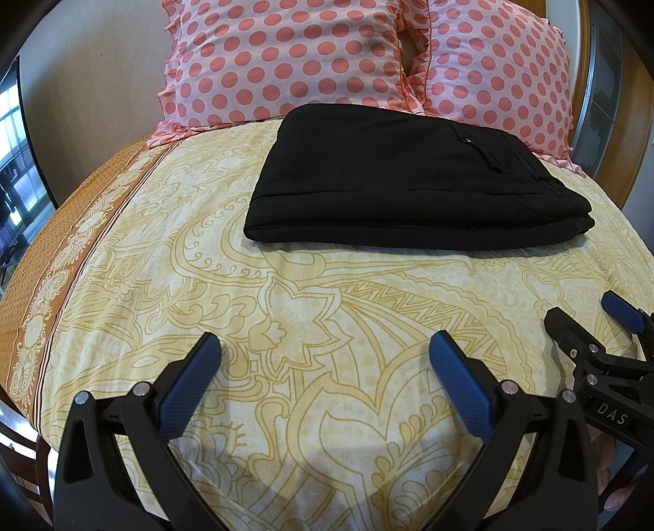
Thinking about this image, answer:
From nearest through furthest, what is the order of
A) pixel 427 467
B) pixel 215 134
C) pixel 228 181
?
pixel 427 467
pixel 228 181
pixel 215 134

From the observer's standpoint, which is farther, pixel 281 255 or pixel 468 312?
pixel 281 255

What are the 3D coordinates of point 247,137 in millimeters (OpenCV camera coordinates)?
(-111, -180, 302)

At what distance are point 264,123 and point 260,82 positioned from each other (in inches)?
2.94

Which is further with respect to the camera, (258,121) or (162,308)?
(258,121)

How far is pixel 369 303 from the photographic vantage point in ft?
0.425

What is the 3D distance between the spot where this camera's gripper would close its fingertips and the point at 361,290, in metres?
0.029

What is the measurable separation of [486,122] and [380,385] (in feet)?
1.558

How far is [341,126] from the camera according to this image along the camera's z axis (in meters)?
0.241

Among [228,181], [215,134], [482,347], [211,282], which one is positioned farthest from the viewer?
[215,134]

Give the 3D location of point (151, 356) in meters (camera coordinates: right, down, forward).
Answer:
(-0.094, 0.048, 0.104)

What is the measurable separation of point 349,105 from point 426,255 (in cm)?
23.2

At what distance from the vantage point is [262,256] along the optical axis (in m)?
0.152

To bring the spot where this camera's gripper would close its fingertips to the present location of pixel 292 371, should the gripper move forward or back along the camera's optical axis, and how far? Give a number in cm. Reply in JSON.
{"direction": "back", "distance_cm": 2.5}

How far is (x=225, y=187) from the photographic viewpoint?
21.0cm

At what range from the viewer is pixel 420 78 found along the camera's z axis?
0.355 meters

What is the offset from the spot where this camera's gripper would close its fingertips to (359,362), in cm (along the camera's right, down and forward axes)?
(1.5, 0.9, -2.3)

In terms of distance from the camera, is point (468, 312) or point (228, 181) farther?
point (228, 181)

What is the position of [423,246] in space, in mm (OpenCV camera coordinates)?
(62, -13, 151)

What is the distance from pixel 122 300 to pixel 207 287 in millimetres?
68

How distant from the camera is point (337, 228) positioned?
0.149m

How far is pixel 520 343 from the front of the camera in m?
0.106

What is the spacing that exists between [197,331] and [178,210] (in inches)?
5.08

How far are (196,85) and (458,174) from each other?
41.9 centimetres

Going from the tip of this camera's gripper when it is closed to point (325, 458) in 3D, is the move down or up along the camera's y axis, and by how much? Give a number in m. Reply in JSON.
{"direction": "down", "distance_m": 0.042}

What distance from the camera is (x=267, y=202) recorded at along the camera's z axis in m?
0.157

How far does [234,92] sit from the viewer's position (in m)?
0.315
